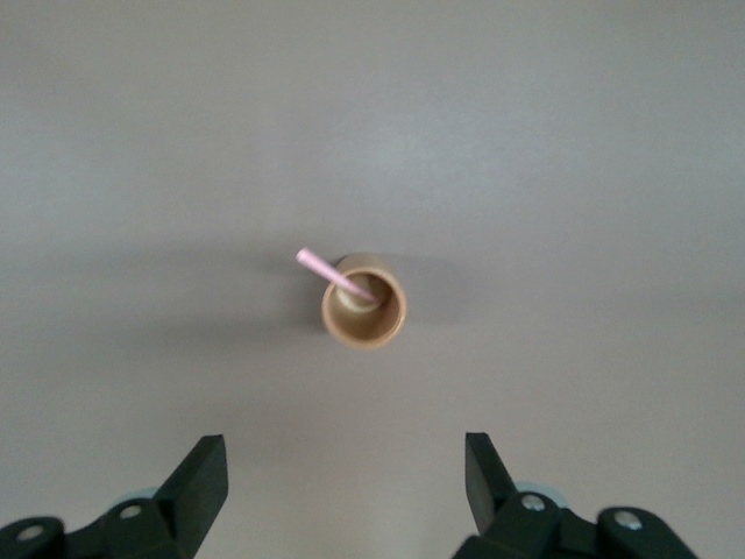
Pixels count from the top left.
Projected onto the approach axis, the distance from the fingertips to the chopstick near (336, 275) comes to 24.8 centimeters.
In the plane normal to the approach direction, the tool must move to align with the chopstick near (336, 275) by 2.1 centimeters left and 3.7 centimeters up.
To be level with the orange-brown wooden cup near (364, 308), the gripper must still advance 38.5 centimeters.
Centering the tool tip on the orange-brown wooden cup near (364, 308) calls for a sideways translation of 0.2 centimeters right.
